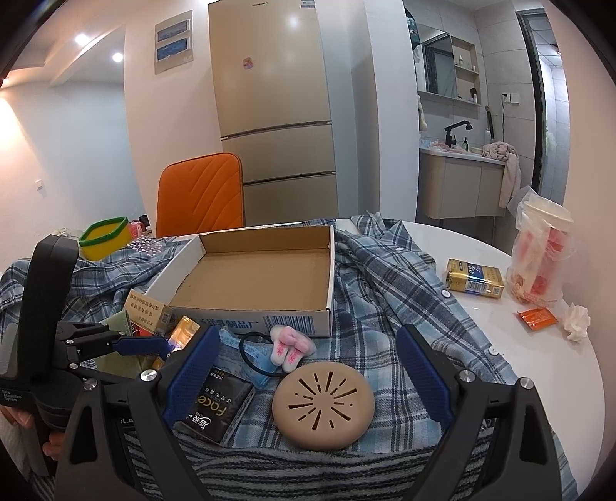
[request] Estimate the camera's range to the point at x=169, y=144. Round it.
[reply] Roughly 1.34 m.
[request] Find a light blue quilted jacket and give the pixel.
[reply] I can't spot any light blue quilted jacket.
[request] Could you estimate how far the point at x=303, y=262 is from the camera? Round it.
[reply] That's 0.36 m.
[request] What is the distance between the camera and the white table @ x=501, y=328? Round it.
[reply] It's roughly 0.20 m from the lens.
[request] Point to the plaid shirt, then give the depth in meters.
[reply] x=385, y=278, 0.27 m
